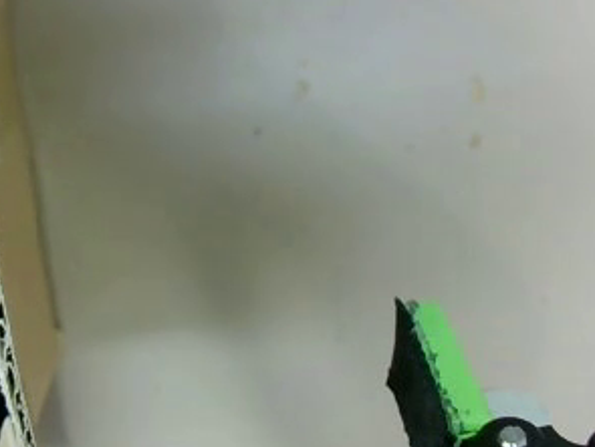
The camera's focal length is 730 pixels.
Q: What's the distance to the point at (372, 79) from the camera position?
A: It's about 30.5 centimeters away.
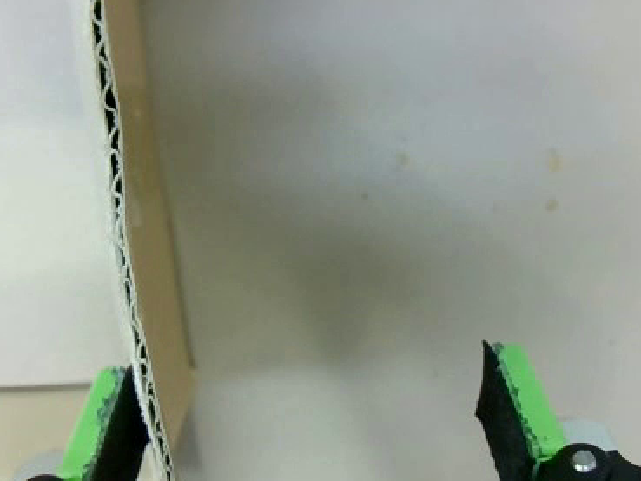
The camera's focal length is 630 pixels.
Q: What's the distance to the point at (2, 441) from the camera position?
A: It's about 25.5 centimeters away.
